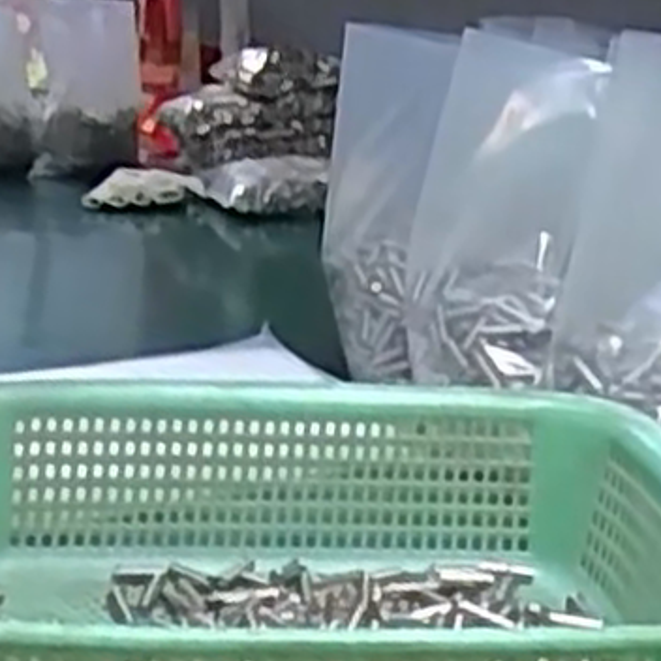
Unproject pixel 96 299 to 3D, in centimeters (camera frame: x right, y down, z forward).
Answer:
(-25.9, -3.6, 158.7)

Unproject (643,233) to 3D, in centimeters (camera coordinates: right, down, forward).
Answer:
(16.8, -5.2, 74.6)

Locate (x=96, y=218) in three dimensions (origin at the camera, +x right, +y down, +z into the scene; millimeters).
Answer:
(-253, -122, 1539)

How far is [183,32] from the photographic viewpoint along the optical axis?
1.94m

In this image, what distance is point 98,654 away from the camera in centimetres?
37.1

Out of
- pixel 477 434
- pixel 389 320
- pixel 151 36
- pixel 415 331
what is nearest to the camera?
pixel 477 434

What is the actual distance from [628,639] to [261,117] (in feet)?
4.28

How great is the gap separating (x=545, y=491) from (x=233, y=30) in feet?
4.08

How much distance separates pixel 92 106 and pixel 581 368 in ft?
4.13

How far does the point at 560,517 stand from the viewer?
57.3 cm

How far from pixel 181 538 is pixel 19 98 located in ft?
4.04

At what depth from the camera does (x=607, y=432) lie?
1.821 ft

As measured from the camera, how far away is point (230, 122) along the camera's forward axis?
5.337 ft

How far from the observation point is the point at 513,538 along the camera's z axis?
586mm

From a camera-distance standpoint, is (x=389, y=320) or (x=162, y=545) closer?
(x=162, y=545)

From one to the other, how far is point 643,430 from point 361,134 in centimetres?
37.4

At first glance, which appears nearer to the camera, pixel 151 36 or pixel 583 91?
pixel 583 91

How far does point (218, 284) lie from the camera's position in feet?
5.33

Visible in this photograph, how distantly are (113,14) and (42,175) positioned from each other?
0.22 meters

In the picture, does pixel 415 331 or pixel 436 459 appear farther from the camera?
pixel 415 331

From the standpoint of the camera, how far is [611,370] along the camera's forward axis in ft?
1.99

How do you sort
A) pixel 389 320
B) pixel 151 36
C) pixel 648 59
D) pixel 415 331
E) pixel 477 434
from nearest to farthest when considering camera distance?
pixel 477 434, pixel 648 59, pixel 415 331, pixel 389 320, pixel 151 36

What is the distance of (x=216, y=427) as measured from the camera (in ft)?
1.88
